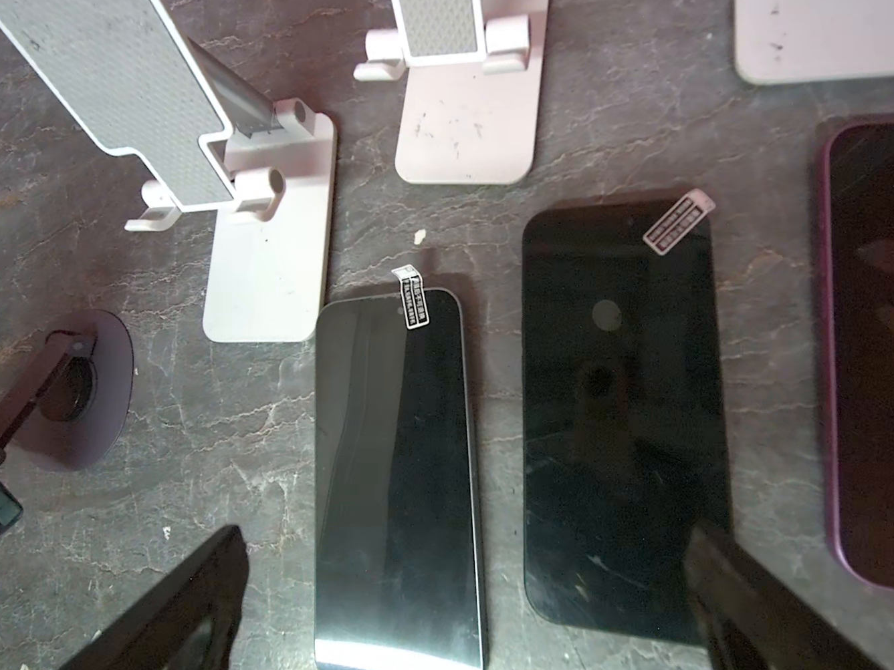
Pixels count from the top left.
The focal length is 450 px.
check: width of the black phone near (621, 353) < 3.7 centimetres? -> no
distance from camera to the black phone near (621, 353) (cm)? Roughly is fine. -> The depth is 17 centimetres.
